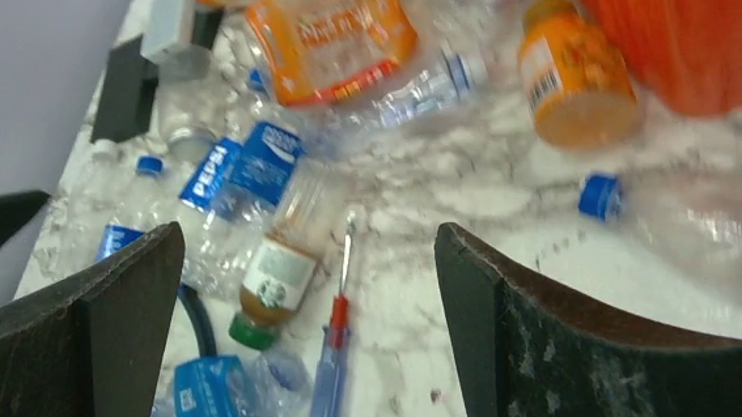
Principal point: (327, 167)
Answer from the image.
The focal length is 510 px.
Determine where the bottle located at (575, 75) lies with respect to the gripper's fingertips, reporting x, y, z in cm with camera axes x forward, y left, z up.
(17.4, -16.3, 7.8)
